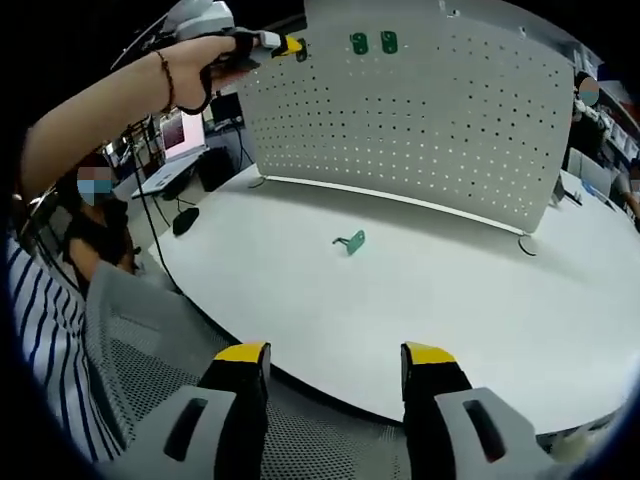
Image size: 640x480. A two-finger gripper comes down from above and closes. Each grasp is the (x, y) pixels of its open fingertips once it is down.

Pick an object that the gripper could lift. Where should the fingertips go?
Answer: [[341, 256], [369, 235]]

